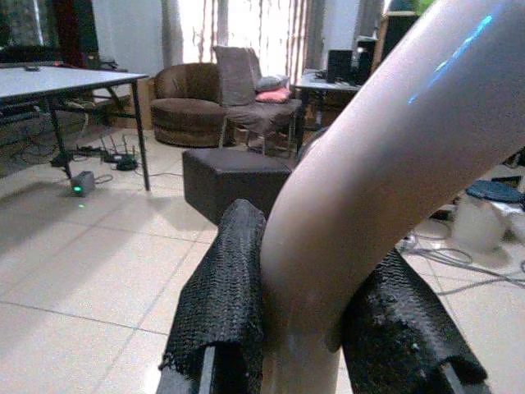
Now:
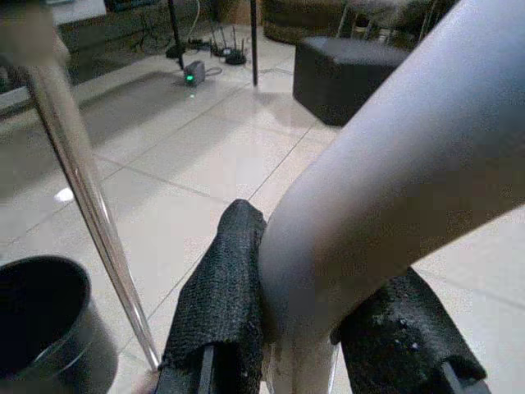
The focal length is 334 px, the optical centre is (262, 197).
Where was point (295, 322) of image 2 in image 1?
on the gripper
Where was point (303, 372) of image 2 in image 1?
on the gripper
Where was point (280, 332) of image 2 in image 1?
on the gripper
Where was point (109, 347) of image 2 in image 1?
out of view
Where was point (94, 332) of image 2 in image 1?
out of view
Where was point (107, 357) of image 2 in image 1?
out of view
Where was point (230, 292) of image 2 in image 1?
on the gripper
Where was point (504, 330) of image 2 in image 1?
out of view
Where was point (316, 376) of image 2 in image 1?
on the gripper
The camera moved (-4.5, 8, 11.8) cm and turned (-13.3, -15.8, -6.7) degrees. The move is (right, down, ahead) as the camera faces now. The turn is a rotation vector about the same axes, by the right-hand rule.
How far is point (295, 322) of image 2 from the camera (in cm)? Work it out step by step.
In image 1: it moves with the camera, so can't triangulate
Estimated depth ≈ 6.5 cm
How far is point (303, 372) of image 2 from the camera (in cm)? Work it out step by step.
In image 1: it moves with the camera, so can't triangulate
Estimated depth ≈ 7.9 cm
